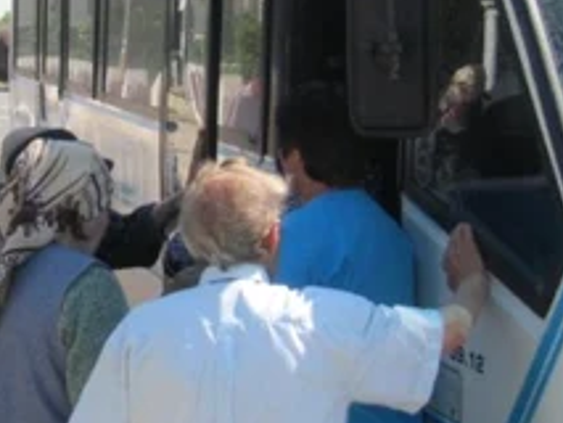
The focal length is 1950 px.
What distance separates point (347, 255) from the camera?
4306 mm

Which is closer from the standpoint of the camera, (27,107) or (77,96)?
(77,96)

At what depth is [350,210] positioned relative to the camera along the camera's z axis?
173 inches

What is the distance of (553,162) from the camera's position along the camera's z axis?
3.77m

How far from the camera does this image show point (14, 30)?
37.8 feet

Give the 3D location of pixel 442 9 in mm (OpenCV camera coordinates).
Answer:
(348, -438, 4243)

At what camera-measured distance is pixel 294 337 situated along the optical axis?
3.78 metres

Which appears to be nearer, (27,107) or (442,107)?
(442,107)

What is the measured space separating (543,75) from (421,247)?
2.35 ft

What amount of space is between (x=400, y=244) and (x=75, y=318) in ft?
2.43

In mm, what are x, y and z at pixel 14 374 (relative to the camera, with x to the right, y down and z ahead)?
(-597, 364, 4359)

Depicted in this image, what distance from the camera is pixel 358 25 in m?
3.99

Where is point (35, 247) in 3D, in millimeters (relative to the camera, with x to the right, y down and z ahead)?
(-547, 80, 4332)

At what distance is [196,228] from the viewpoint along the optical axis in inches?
153

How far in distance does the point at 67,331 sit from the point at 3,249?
0.24 m

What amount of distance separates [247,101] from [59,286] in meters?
1.34

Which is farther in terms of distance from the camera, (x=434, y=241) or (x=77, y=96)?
(x=77, y=96)

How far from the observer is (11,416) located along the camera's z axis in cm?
437

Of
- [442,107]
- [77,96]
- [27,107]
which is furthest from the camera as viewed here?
[27,107]

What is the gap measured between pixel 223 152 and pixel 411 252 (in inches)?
60.5

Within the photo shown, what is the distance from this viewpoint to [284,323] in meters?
3.79

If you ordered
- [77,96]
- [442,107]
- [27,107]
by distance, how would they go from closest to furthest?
[442,107] → [77,96] → [27,107]

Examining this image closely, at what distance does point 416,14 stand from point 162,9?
2.91 meters
